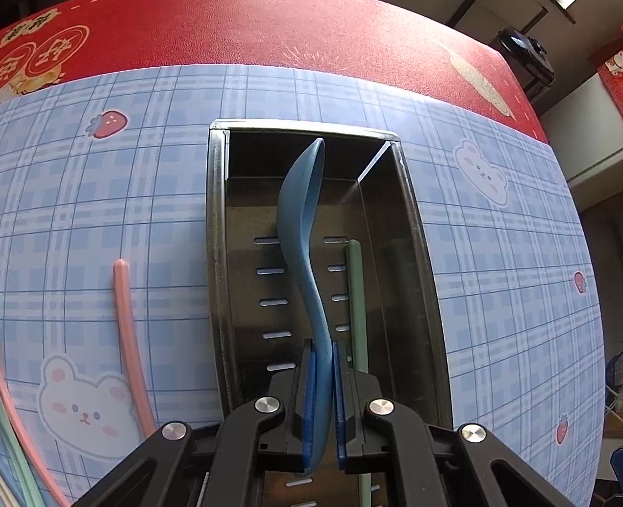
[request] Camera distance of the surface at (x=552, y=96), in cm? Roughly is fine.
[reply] Looks like 110 cm.
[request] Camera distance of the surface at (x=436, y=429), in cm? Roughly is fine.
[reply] Looks like 7 cm.
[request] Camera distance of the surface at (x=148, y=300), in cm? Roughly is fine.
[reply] Looks like 13 cm.
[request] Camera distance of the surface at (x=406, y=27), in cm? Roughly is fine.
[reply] Looks like 28 cm.
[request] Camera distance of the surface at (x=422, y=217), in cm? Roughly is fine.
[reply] Looks like 19 cm.
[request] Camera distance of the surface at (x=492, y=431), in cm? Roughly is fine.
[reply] Looks like 16 cm.
